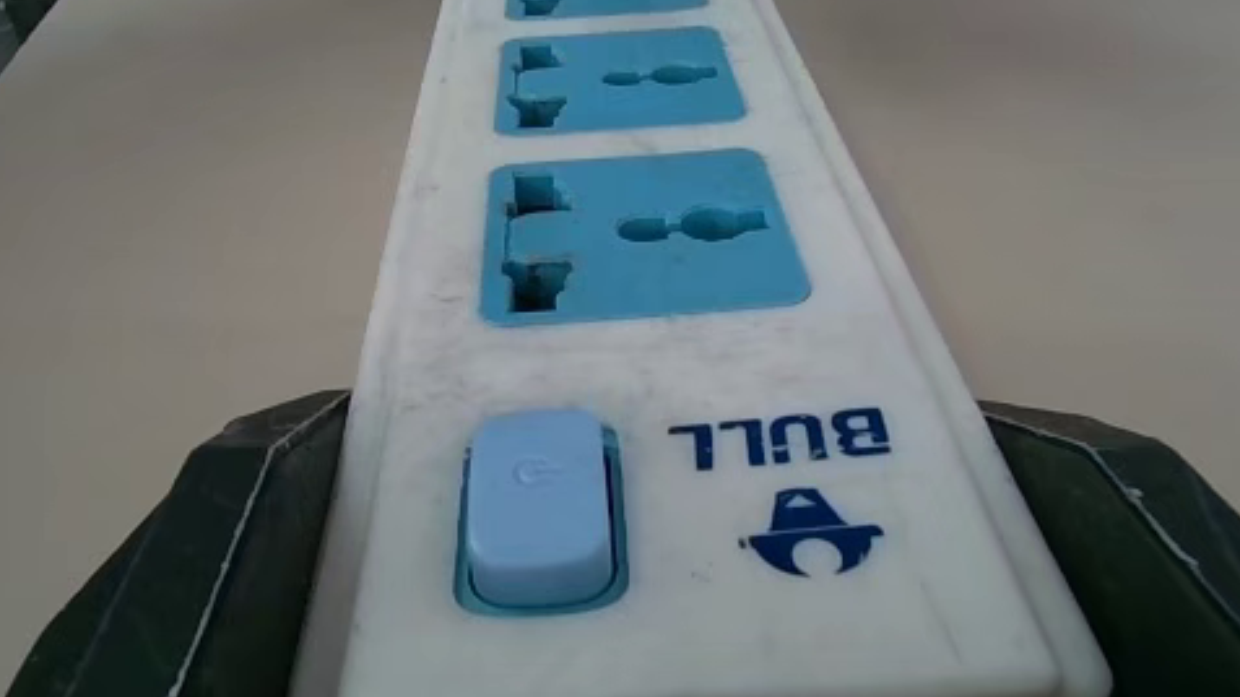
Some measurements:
(1) How wide is the switch, so I know how far to open the claw?
Solution: About 1.0 cm.
(2) Tell me how far into the scene the power strip sits, measured from the camera.
Solution: Looks like 7.3 cm.
(3) Depth estimate for the switch, please.
Solution: Roughly 7.6 cm from the viewpoint.
(4) dist the power strip @ (687, 578) to the switch @ (539, 487)?
Solution: That's roughly 1.3 cm.
